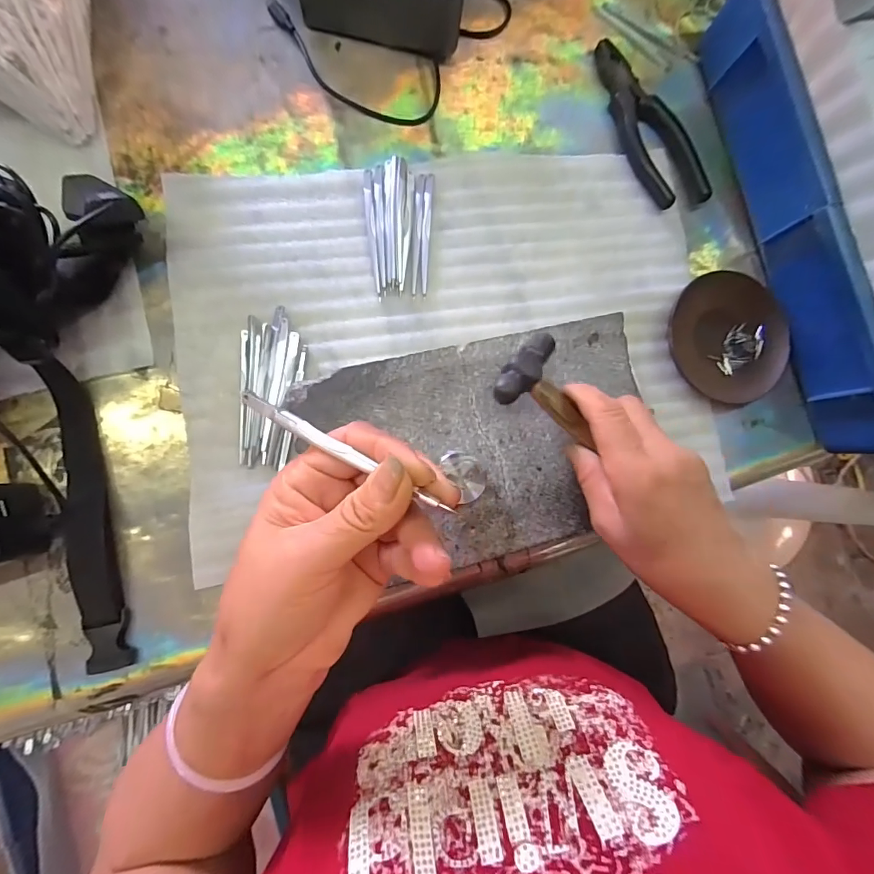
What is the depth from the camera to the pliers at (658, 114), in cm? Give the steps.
Edges: (608, 39), (692, 205)
Physical size across the line of sight ≈ 16.7 cm
Size in pixels = √((692 - 608)² + (205 - 39)²) = 186 px
Focal length ≈ 430 px
Depth = focal length · physical size / size in pixels = 430 · 16.7 / 186 = 38.6 cm
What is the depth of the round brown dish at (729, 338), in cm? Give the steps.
Edges: (729, 270), (729, 406)
Physical size across the line of sight ≈ 12.0 cm
Size in pixels = 406 - 270 = 136 px
Depth = focal length · physical size / size in pixels = 430 · 12.0 / 136 = 37.9 cm
